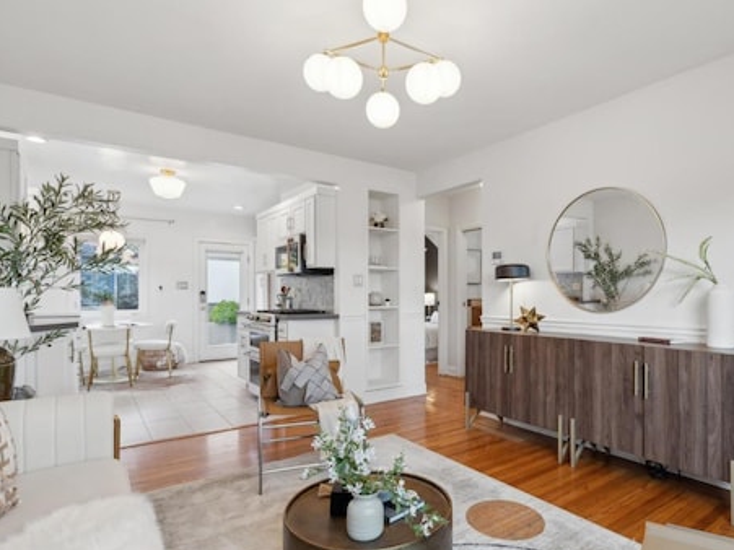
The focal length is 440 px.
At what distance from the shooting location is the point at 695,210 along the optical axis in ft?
8.78

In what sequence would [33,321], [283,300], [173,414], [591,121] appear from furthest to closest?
1. [283,300]
2. [173,414]
3. [33,321]
4. [591,121]

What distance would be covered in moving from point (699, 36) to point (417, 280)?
360 cm

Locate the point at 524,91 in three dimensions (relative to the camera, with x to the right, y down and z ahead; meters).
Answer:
(1.18, -1.35, 3.16)

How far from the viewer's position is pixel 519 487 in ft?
8.67

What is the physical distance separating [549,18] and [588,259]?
1801 millimetres

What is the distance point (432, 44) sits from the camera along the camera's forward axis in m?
2.64

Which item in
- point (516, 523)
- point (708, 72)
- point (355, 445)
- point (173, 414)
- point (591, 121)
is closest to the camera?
point (355, 445)

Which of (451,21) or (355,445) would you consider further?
(451,21)

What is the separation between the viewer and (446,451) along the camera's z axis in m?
3.36

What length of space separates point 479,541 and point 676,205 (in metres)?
2.50

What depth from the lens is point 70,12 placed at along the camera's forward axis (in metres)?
2.64

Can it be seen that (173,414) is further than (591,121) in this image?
Yes

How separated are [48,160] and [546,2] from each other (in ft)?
18.3

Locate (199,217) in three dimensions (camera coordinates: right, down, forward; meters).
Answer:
(-2.96, -1.02, 8.51)

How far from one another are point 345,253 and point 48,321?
2.75 m

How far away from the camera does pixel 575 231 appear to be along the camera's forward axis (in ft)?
11.3

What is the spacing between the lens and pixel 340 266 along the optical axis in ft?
16.4

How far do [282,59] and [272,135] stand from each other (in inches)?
59.3

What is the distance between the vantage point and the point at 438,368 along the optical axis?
6938 millimetres

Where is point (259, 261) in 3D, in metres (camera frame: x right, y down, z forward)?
(-1.64, -0.20, 7.26)

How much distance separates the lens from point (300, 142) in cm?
456

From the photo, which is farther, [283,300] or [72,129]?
[283,300]
